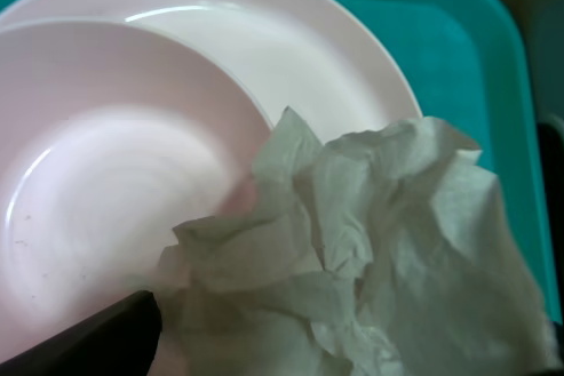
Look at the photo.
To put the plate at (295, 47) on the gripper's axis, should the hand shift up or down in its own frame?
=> up
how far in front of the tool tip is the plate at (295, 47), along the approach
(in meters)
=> 0.099
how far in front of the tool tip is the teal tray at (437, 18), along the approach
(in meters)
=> 0.140
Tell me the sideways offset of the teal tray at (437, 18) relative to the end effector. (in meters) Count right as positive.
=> 0.059
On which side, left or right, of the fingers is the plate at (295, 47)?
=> left
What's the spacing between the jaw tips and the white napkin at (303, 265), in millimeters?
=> 21
